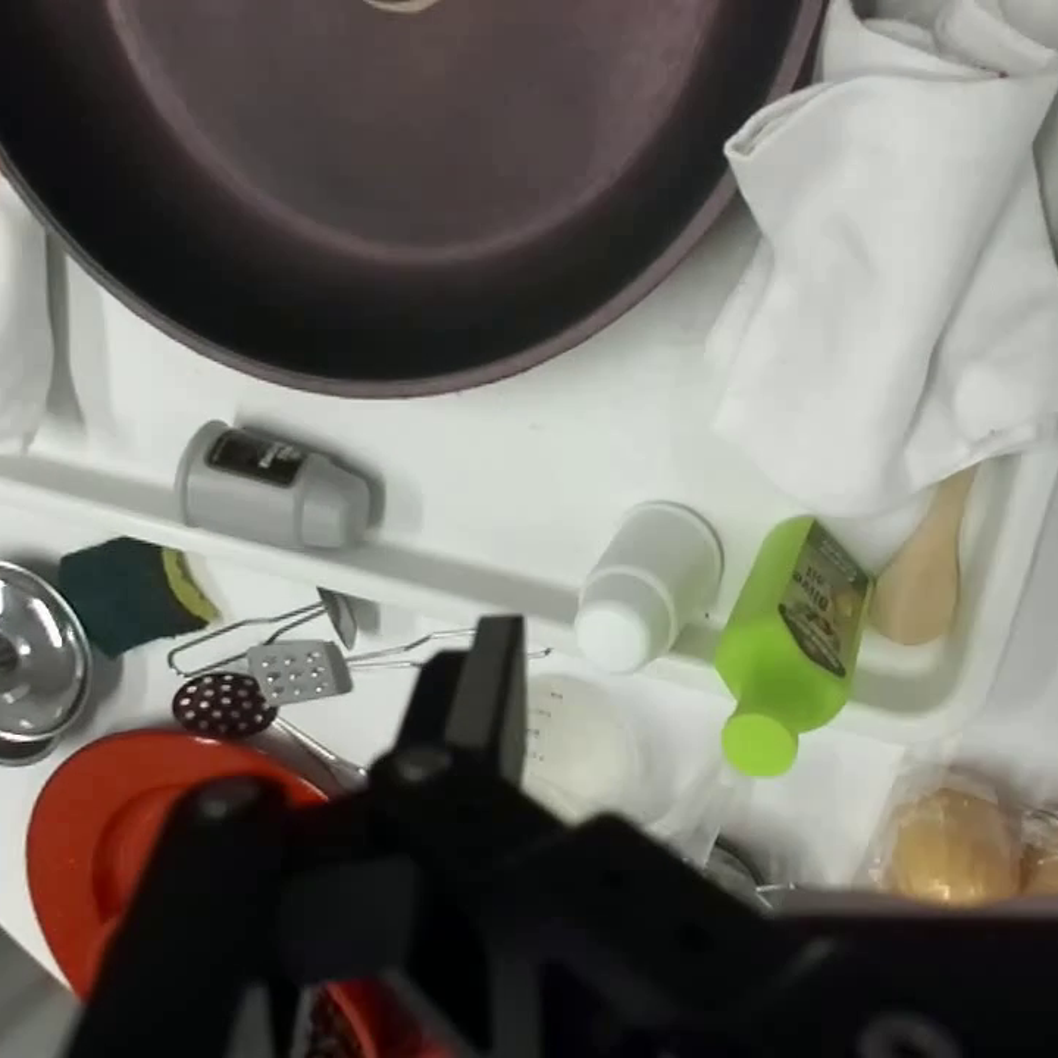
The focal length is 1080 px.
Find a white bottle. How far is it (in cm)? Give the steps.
Position in the image: (650, 581)
Edge pixels: (600, 557), (695, 621)
Size in pixels = sqrt((695 - 600)^2 + (621 - 557)^2) = 115 px
True size: about 4.4 cm
Distance from the camera = focal length * true size / size in pixels = 1080 * 4.4 / 115 = 41.3 cm
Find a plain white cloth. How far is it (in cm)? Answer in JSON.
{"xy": [897, 249], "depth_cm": 30.0}
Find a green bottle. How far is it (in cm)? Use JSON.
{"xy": [794, 632], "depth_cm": 34.5}
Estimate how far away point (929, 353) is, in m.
0.319
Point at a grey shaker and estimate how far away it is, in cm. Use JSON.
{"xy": [274, 484], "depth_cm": 42.9}
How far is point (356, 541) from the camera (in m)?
0.453
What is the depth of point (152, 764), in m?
0.549
